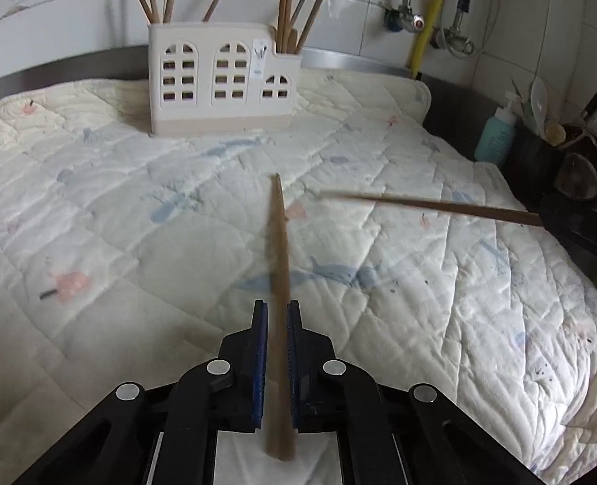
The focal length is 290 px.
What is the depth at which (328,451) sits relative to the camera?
4.31 inches

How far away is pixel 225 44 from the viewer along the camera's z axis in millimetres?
271

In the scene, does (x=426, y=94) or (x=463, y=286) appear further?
(x=426, y=94)

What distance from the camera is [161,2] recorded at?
11.17 inches

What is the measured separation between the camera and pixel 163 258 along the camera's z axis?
0.18m

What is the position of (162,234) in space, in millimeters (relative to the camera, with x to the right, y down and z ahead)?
(-96, -5, 194)

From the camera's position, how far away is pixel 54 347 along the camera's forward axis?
11.2 centimetres

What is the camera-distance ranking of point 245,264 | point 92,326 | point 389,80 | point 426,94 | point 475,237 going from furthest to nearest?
point 426,94
point 389,80
point 475,237
point 245,264
point 92,326

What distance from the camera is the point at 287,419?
0.393 feet

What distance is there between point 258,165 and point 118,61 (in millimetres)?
279

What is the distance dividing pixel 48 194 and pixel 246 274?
21.4cm

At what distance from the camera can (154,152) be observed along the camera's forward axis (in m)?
0.28

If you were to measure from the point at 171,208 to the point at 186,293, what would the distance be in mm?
87

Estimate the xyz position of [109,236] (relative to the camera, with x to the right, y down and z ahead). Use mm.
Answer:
(-136, -3, 181)

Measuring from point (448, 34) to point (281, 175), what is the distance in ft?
1.58

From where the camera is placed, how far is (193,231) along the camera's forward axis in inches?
7.94

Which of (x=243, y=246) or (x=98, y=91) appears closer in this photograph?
(x=243, y=246)
